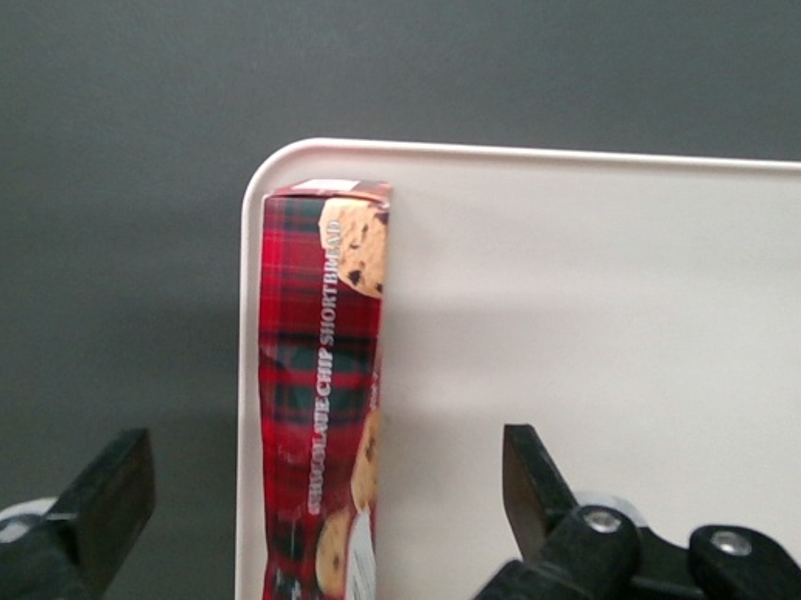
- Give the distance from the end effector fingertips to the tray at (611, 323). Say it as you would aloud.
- one hundred forty-five millimetres
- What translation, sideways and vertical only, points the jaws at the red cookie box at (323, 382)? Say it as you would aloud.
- right one millimetre and up fifteen millimetres
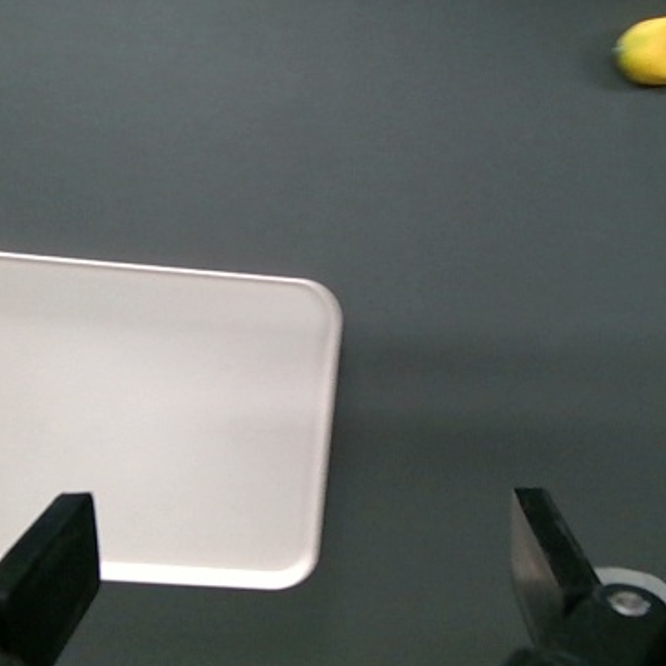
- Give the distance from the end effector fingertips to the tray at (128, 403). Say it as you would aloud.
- four hundred twenty-seven millimetres
